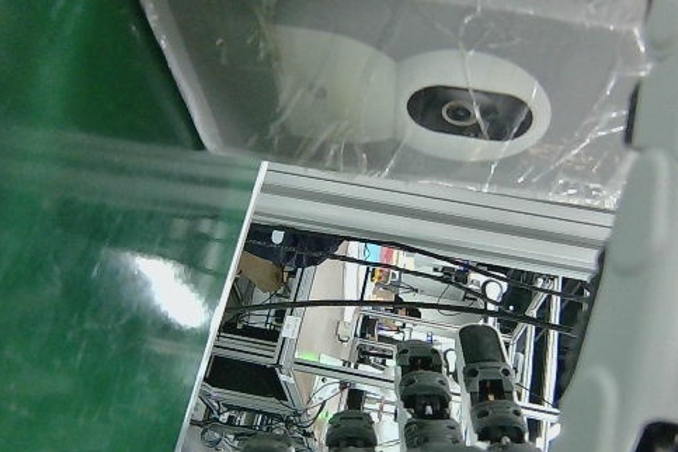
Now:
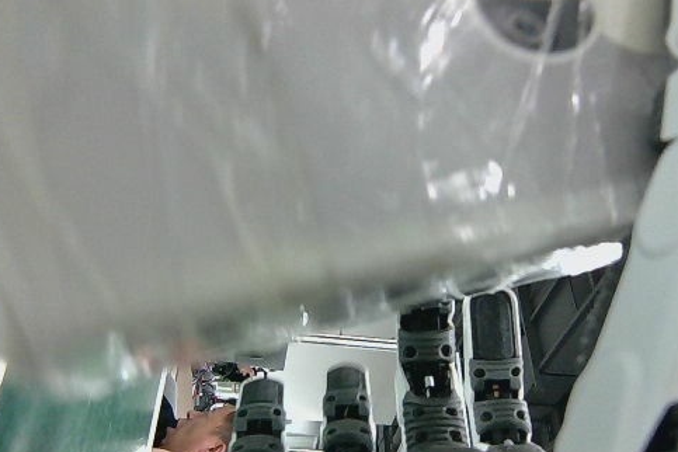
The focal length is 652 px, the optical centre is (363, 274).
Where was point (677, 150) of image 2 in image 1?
moved
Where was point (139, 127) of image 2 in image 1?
out of view
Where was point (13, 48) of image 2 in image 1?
out of view
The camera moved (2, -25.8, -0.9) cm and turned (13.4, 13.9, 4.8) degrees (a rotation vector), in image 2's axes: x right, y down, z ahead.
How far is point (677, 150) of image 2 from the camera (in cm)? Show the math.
Match in image 1: it moved, so can't triangulate
Estimated depth ≈ 9.1 cm
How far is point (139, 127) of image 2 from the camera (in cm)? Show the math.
Match in image 1: out of view, so can't triangulate
Estimated depth ≈ 11.0 cm
